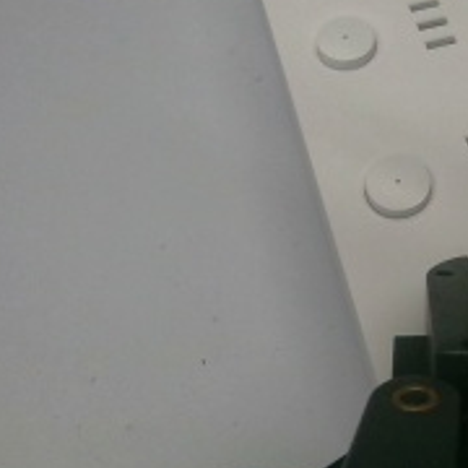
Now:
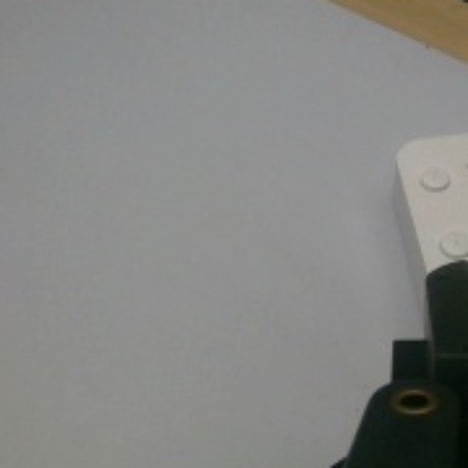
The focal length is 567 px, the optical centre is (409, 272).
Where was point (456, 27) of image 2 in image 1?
out of view
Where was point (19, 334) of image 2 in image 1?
out of view
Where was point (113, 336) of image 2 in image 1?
out of view
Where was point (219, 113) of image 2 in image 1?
out of view
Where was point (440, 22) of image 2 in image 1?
out of view
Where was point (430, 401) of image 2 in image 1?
on the gripper
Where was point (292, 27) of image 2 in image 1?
out of view
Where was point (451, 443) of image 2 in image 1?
on the gripper
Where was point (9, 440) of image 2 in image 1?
out of view
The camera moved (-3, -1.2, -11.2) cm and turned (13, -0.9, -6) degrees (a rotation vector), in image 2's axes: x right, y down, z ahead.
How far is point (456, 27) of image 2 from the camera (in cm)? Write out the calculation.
Match in image 1: out of view, so can't triangulate
Estimated depth ≈ 44.3 cm
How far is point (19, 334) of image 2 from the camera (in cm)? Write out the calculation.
Match in image 1: out of view, so can't triangulate
Estimated depth ≈ 25.7 cm
